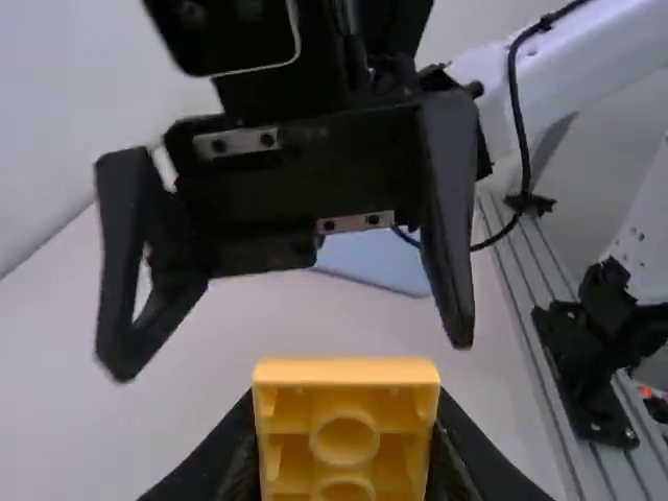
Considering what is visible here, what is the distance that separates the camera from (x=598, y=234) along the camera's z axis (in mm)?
961

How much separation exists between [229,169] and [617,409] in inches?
21.28

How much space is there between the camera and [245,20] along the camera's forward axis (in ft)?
0.38

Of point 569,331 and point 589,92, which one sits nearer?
point 589,92

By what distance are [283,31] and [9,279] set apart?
0.53m

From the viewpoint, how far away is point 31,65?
464mm

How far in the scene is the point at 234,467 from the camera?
60 millimetres

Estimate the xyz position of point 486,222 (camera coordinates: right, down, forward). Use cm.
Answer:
(29.7, -6.5, 83.9)

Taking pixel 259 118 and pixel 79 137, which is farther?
pixel 79 137

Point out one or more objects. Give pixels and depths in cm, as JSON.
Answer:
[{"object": "yellow block", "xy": [347, 419], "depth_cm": 7.0}]

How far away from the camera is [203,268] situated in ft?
0.57

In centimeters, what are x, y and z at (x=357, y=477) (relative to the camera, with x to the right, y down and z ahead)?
(0.3, 4.1, 7.4)

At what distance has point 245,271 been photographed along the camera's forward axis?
0.608 feet

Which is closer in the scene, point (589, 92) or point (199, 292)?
point (199, 292)

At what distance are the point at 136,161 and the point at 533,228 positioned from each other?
82.7 cm

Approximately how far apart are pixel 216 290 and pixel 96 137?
1.024ft

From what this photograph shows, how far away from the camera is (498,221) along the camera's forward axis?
0.83 m

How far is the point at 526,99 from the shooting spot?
244mm
